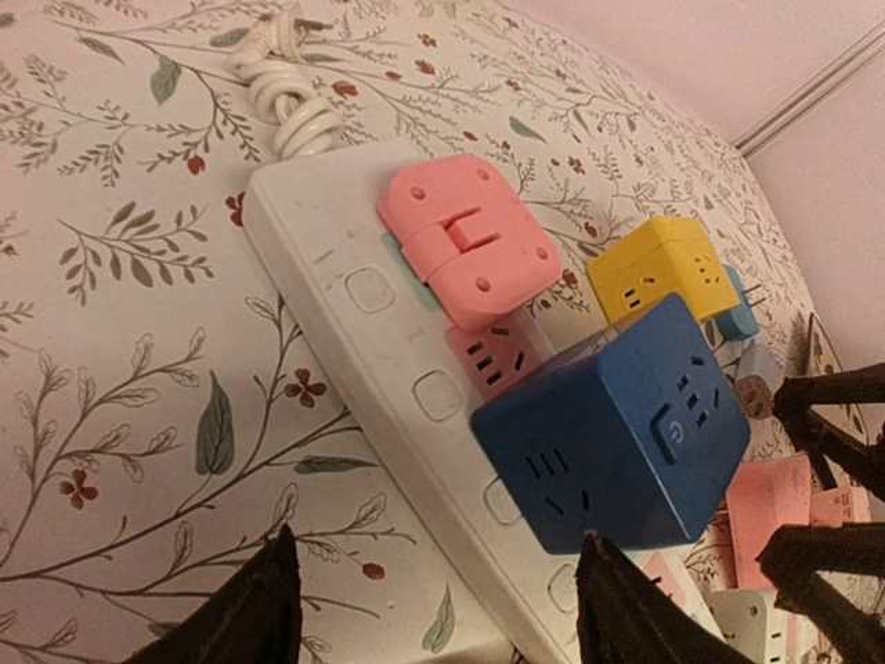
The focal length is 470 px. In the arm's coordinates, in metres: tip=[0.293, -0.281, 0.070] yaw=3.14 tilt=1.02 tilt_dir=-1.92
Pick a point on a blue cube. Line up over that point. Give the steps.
Blue cube: pixel (622, 441)
Where the gripper would land: (348, 558)
Gap right in the image ≈ 0.040 m
Gap up in the image ≈ 0.027 m
Image right, in the arm's axes = (cos(yaw), sin(yaw)) = (cos(3.14), sin(3.14)) = (-1.000, 0.002)
Image up, in the arm's axes = (-sin(yaw), cos(yaw)) = (-0.002, -1.000)
Move = gap right × image right + gap up × image up = 0.040 × (-1.000, 0.002) + 0.027 × (-0.002, -1.000) = (-0.040, -0.027) m
New position = tip + move = (0.293, -0.281) + (-0.040, -0.027) = (0.253, -0.308) m
Length of the move = √((-0.040)² + (-0.027)²) = 0.048 m
Lined up already (within 0.02 m)? 0.048 ≥ 0.02, so no
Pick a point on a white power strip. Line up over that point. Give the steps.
White power strip: pixel (374, 324)
Where the gripper would land: (348, 558)
Gap right in the image ≈ -0.006 m (as if seen from straight overhead; perspective puts the point's pixel right of the landing spot)
Gap up in the image ≈ 0.073 m
Image right, in the arm's axes = (cos(yaw), sin(yaw)) = (cos(3.14), sin(3.14)) = (-1.000, 0.002)
Image up, in the arm's axes = (-sin(yaw), cos(yaw)) = (-0.002, -1.000)
Move = gap right × image right + gap up × image up = -0.006 × (-1.000, 0.002) + 0.073 × (-0.002, -1.000) = (0.006, -0.073) m
New position = tip + move = (0.293, -0.281) + (0.006, -0.073) = (0.299, -0.354) m
Length of the move = √(0.006² + (-0.073)²) = 0.073 m
Lined up already (within 0.02 m)? 0.073 ≥ 0.02, so no
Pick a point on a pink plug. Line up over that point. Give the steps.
Pink plug: pixel (472, 238)
Where the gripper would land: (348, 558)
Gap right in the image ≈ 0.022 m
Gap up in the image ≈ 0.106 m
Image right, in the arm's axes = (cos(yaw), sin(yaw)) = (cos(3.14), sin(3.14)) = (-1.000, 0.002)
Image up, in the arm's axes = (-sin(yaw), cos(yaw)) = (-0.002, -1.000)
Move = gap right × image right + gap up × image up = 0.022 × (-1.000, 0.002) + 0.106 × (-0.002, -1.000) = (-0.022, -0.106) m
New position = tip + move = (0.293, -0.281) + (-0.022, -0.106) = (0.271, -0.387) m
Length of the move = √((-0.022)² + (-0.106)²) = 0.108 m
Lined up already (within 0.02 m)? 0.108 ≥ 0.02, so no
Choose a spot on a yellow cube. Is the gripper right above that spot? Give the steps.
Yellow cube: pixel (668, 256)
Where the gripper would land: (348, 558)
Gap right in the image ≈ 0.135 m
Gap up in the image ≈ 0.134 m
Image right, in the arm's axes = (cos(yaw), sin(yaw)) = (cos(3.14), sin(3.14)) = (-1.000, 0.002)
Image up, in the arm's axes = (-sin(yaw), cos(yaw)) = (-0.002, -1.000)
Move = gap right × image right + gap up × image up = 0.135 × (-1.000, 0.002) + 0.134 × (-0.002, -1.000) = (-0.135, -0.134) m
New position = tip + move = (0.293, -0.281) + (-0.135, -0.134) = (0.158, -0.415) m
Length of the move = √((-0.135)² + (-0.134)²) = 0.190 m
Lined up (within 0.02 m)? 0.190 ≥ 0.02, so no
